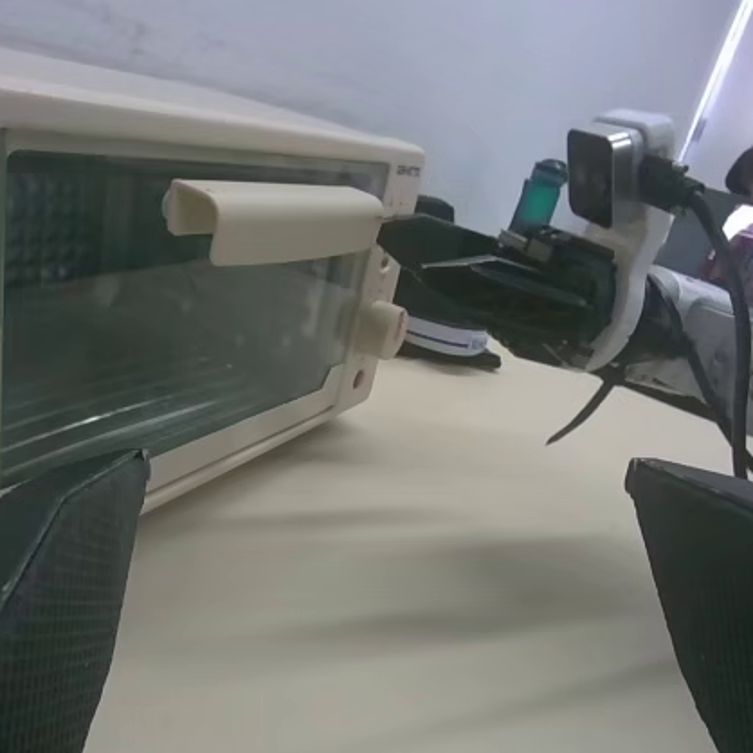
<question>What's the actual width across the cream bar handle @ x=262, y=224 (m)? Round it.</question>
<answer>about 0.03 meters</answer>
